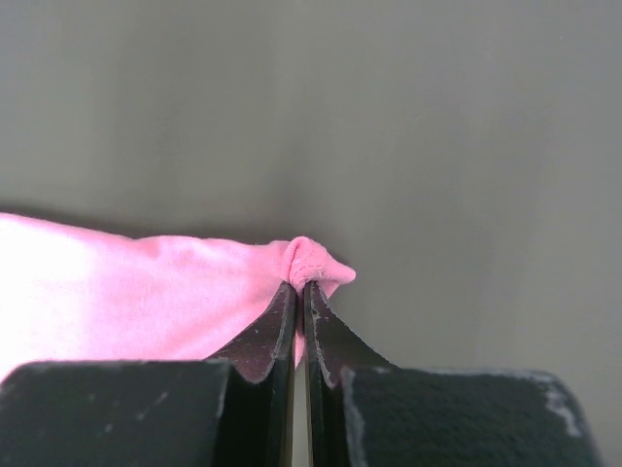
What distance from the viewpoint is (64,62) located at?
0.459 feet

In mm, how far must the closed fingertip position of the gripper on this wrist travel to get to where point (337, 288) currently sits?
18

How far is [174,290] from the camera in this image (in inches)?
5.66

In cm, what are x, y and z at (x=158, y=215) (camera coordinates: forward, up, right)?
(14.9, 0.8, -5.9)

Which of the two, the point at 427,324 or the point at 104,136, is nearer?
the point at 104,136

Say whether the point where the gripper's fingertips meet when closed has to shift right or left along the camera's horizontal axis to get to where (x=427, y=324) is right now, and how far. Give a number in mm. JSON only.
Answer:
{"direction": "right", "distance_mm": 55}

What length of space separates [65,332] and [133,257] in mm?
38

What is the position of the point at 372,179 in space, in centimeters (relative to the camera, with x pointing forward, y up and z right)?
(15.9, 2.4, 2.6)

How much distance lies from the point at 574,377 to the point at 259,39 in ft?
0.679

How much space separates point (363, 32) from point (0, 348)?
0.184 meters

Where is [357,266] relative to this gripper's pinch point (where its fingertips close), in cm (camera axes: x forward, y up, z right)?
(1.2, 0.8, 2.3)

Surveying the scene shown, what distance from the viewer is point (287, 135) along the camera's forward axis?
153 mm

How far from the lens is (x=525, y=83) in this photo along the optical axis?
16.5 cm

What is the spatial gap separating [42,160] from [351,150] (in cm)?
11.9

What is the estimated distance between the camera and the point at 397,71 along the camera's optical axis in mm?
157

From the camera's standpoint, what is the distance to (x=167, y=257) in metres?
0.142

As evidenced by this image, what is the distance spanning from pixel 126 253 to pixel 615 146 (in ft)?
0.710

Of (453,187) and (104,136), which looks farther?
(453,187)

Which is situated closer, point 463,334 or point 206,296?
point 206,296

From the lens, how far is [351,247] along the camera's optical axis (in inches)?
6.29

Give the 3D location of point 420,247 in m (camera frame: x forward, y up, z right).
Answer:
(0.164, -0.005, 0.047)

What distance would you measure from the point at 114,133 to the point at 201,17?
56 millimetres

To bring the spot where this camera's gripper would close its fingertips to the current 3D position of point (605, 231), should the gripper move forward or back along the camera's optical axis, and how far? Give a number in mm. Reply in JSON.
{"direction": "forward", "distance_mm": 27}

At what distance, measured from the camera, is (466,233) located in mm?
166

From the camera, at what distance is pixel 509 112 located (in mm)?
165
